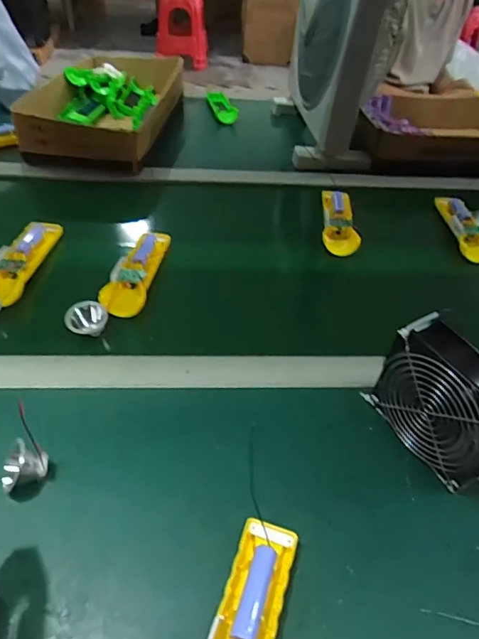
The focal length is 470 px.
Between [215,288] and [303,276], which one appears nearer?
[303,276]

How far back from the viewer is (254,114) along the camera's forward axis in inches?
41.74

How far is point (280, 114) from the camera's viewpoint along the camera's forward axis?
3.400 feet

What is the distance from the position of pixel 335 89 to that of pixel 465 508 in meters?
0.65

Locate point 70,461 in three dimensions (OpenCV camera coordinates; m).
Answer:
(-0.157, 0.132, 0.435)

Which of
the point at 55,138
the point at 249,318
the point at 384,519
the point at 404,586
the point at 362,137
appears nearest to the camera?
the point at 404,586

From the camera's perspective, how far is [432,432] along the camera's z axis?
42.2 cm

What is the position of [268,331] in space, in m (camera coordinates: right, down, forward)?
(0.082, 0.034, 1.298)

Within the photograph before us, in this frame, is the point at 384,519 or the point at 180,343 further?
the point at 180,343

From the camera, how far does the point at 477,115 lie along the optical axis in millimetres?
1001

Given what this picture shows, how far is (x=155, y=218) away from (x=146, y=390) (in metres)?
0.95

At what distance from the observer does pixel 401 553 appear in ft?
1.29

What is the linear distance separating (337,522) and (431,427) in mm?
120

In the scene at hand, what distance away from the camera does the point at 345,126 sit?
0.78m

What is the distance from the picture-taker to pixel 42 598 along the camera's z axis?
0.36 m

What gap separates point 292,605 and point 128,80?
1.04 meters

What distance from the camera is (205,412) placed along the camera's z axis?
46.9cm

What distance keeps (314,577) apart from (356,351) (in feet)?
2.49

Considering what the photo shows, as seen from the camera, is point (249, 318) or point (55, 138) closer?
point (55, 138)

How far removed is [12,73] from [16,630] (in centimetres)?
116.3

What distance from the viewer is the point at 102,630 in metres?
0.34

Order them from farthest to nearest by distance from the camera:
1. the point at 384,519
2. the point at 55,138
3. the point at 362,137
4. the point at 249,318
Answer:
the point at 249,318
the point at 362,137
the point at 55,138
the point at 384,519

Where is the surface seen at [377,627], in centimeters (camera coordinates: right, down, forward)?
(10.4, 23.4, 35.2)
